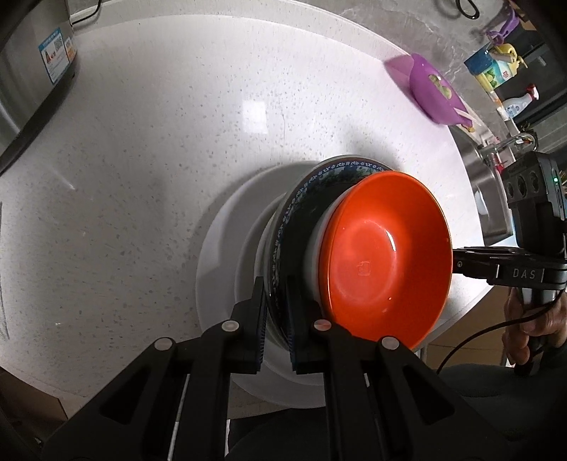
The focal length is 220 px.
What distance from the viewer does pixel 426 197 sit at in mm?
125

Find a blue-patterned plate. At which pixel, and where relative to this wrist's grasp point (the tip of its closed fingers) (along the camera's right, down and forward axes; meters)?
[301,199], offset (0.013, -0.053, 0.002)

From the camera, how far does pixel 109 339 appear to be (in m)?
0.113

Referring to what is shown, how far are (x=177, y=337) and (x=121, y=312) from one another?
49mm

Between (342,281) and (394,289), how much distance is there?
4.8 cm

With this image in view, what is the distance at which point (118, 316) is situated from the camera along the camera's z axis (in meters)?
0.123

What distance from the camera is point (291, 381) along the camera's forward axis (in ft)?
0.498

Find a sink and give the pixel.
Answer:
(489,188)

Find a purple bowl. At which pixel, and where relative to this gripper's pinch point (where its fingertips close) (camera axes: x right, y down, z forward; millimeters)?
(436,92), offset (354, -346, 198)

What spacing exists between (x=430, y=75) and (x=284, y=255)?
0.551 metres

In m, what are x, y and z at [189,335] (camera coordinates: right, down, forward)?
(-0.069, 0.080, 0.141)

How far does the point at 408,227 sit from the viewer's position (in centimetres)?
14.8

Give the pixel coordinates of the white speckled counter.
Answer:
(160, 142)

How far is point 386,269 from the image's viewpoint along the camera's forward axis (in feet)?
0.502

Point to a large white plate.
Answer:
(220, 255)

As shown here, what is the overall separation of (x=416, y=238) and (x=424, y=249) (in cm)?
1.1

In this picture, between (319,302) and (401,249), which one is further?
(401,249)

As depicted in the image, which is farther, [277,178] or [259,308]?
[277,178]

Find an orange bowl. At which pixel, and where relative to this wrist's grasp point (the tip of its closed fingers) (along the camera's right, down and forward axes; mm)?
(383, 259), offset (78, -12, 23)

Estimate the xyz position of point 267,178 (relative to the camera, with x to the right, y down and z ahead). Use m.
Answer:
(-0.011, -0.043, 0.182)

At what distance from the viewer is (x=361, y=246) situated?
0.149m

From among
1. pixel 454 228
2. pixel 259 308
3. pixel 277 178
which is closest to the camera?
pixel 259 308

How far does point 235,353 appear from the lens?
68mm
